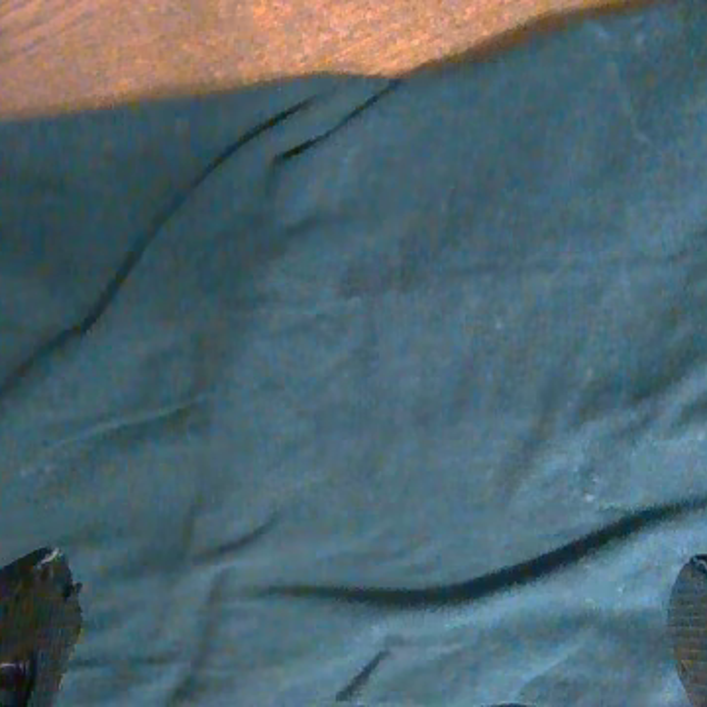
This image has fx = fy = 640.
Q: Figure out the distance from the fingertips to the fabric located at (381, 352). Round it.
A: Something like 6 inches.
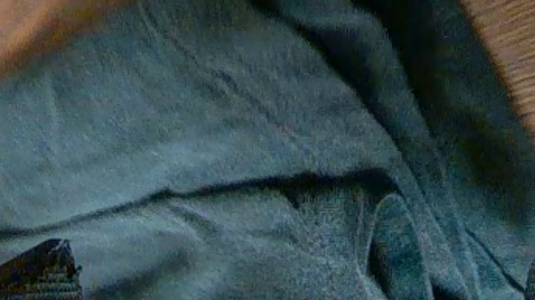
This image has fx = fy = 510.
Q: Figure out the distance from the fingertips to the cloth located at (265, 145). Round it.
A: Something like 2 inches.
